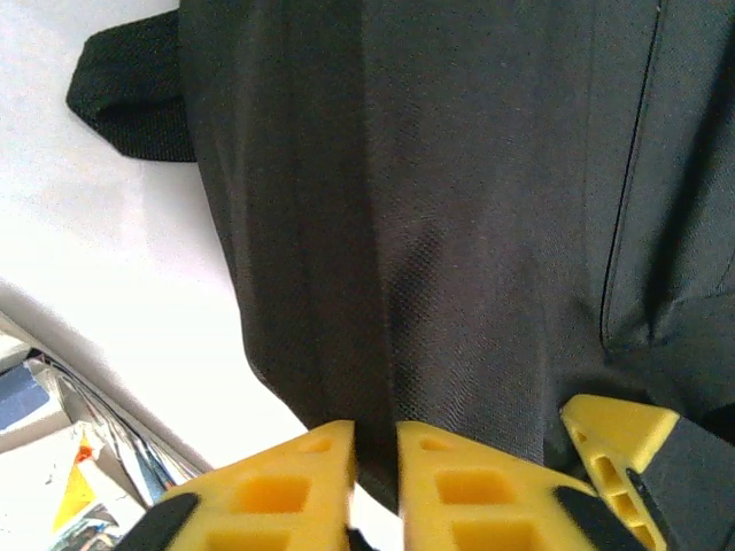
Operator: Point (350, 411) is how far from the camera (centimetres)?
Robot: 9.4
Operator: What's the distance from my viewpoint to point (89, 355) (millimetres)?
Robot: 144
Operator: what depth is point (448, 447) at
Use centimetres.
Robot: 7.7
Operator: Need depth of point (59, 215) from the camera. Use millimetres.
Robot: 136
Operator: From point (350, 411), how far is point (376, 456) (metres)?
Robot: 0.010
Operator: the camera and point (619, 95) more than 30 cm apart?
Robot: No.
